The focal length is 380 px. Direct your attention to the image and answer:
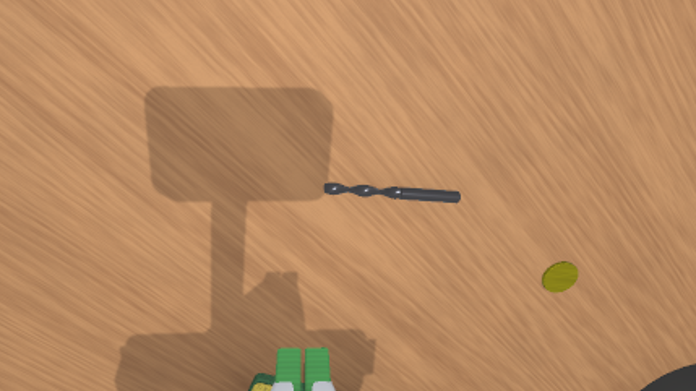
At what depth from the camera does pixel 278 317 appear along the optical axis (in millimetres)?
197

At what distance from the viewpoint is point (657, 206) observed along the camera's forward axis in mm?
202

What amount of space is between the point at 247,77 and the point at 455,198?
4.10 inches

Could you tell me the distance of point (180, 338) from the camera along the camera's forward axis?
19.4 centimetres

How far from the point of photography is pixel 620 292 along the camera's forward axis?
0.22m

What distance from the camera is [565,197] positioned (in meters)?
0.19

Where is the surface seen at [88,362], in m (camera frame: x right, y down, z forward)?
(-0.139, 0.089, 0.192)

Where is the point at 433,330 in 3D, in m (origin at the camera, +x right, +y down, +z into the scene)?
(0.046, 0.075, 0.215)

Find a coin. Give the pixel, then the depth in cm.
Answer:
(560,276), 20.9 cm

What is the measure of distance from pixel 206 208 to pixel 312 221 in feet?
0.16

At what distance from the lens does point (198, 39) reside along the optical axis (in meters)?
0.14

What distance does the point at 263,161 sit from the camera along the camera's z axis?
0.537 ft

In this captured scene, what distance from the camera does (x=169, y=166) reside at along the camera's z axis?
6.24 inches
